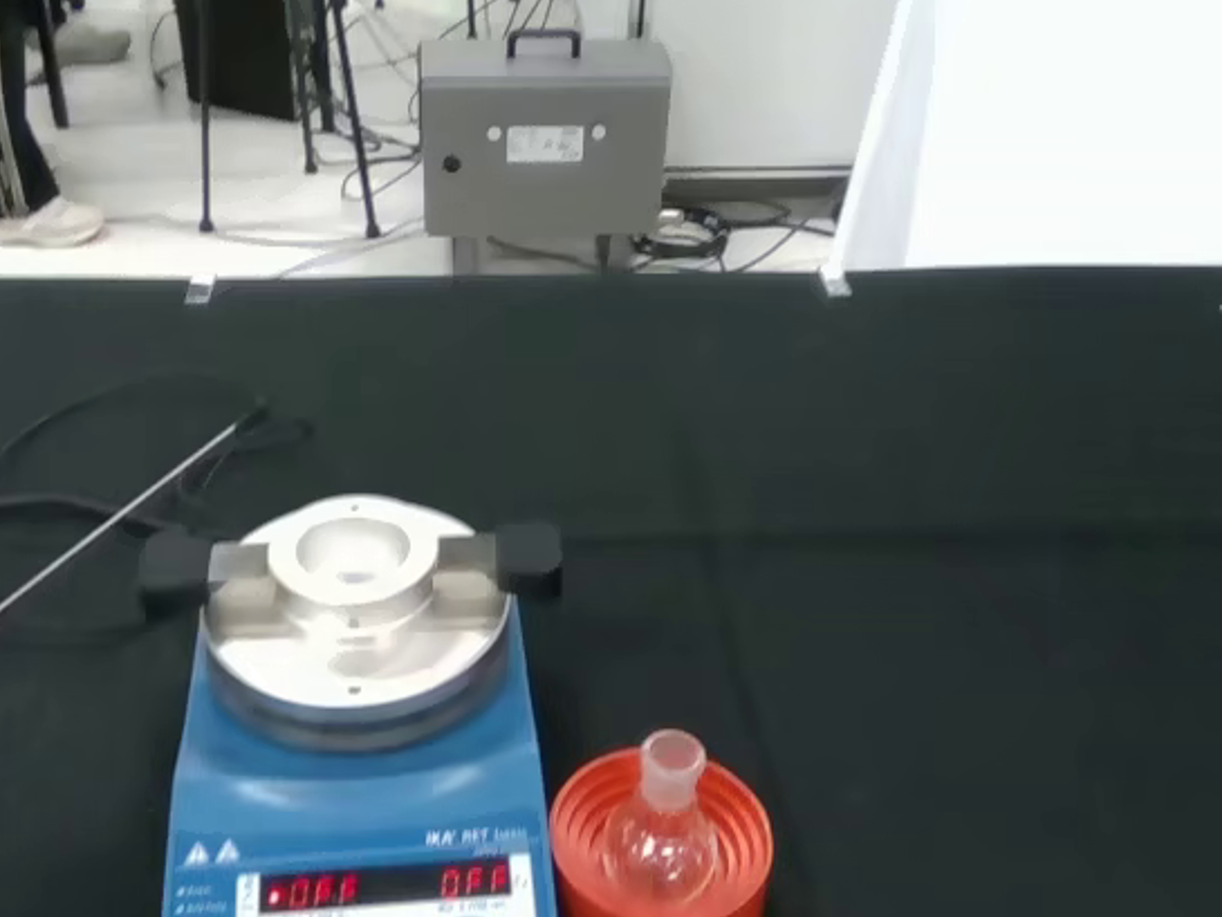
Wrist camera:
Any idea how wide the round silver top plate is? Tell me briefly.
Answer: 11 cm wide.
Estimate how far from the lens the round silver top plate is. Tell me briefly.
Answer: Estimated at 60 cm.
